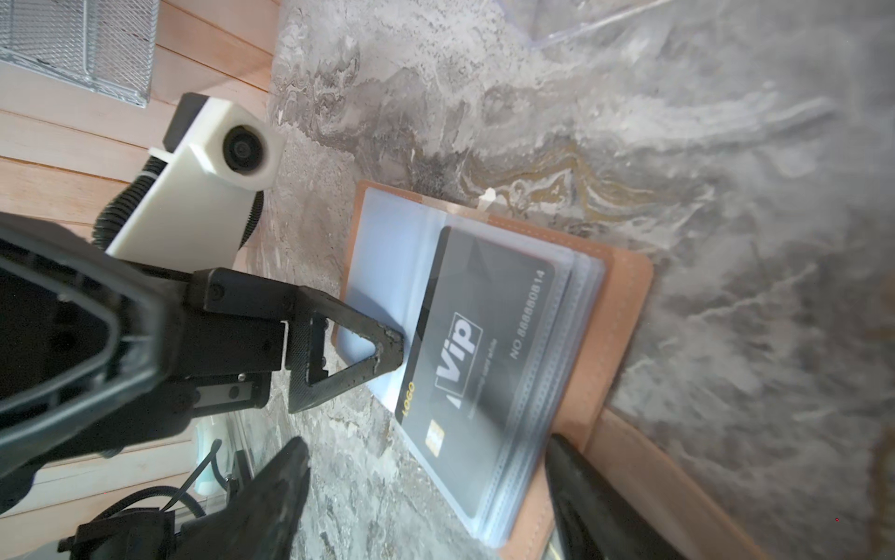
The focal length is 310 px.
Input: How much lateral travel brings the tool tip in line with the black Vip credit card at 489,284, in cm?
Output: right: 2.4 centimetres
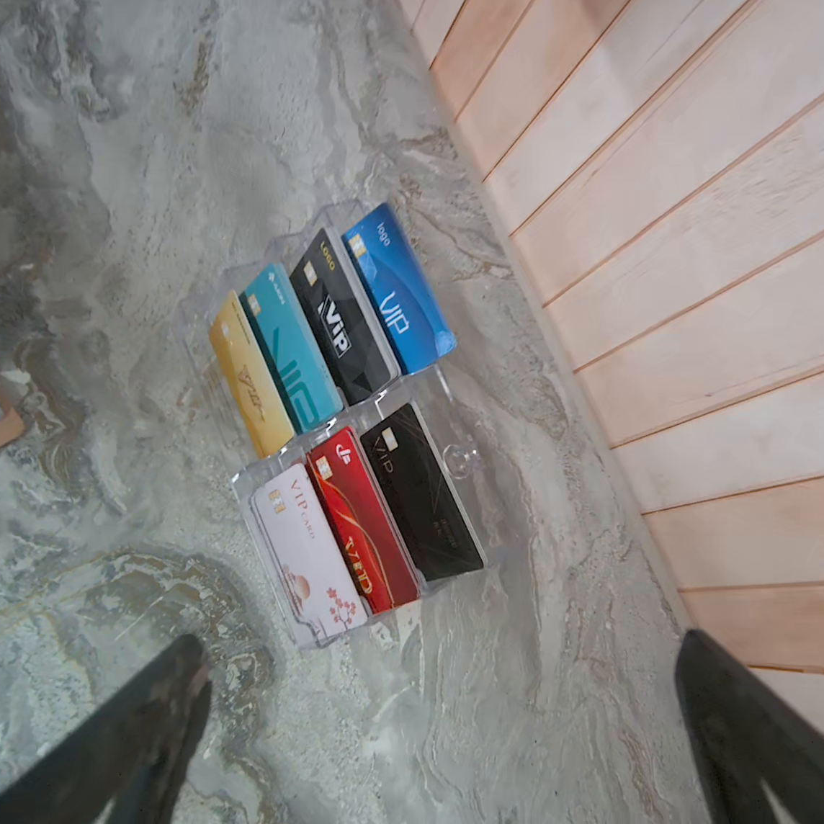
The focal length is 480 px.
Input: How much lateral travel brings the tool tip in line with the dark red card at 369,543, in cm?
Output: left: 3.5 centimetres
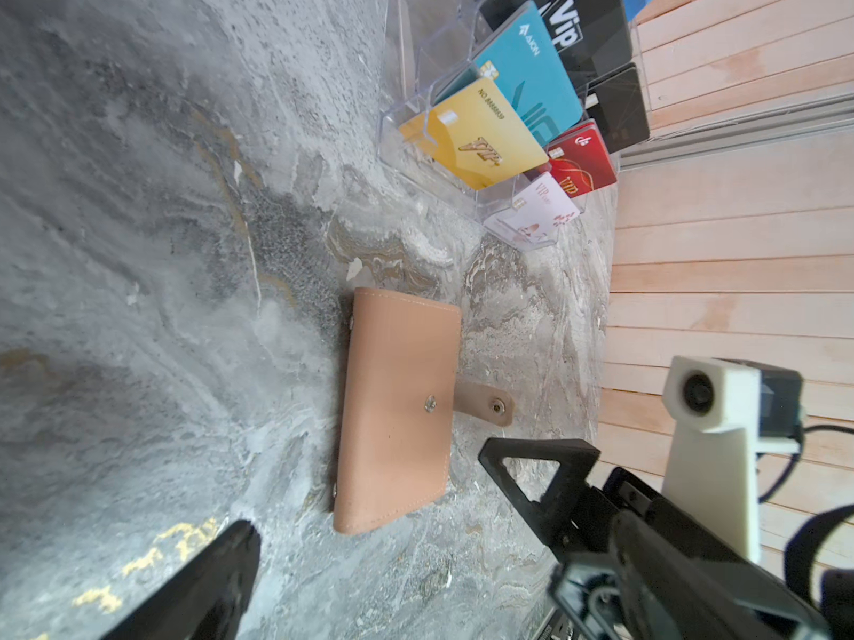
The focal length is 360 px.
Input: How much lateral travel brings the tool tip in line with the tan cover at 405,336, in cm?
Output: left: 1.1 centimetres
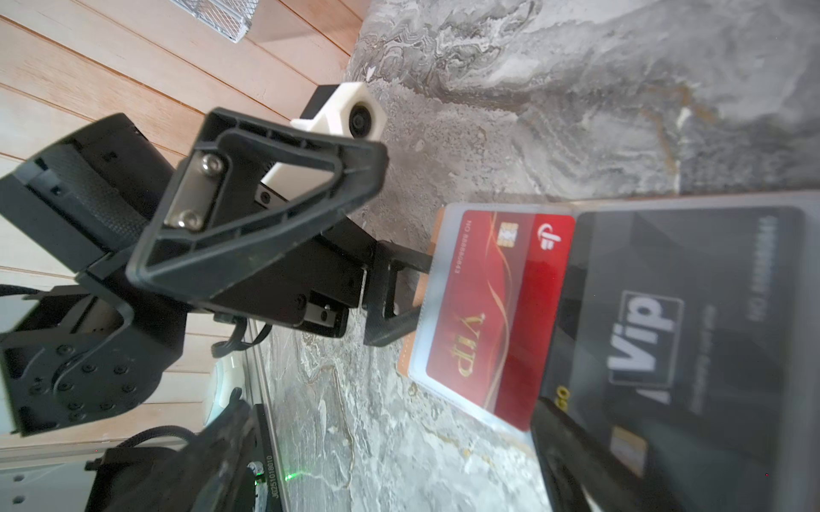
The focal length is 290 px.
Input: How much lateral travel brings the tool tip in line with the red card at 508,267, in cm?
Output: right: 5.7 centimetres
